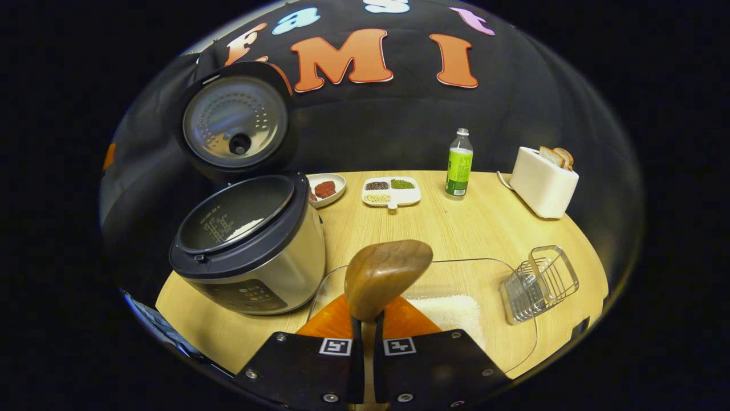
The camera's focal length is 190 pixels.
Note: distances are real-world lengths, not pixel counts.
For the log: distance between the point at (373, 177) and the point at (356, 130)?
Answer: My estimate is 8.0in.
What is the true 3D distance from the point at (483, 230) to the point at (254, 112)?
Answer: Around 19.1in.
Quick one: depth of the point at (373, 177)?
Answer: I'd estimate 24.0in.
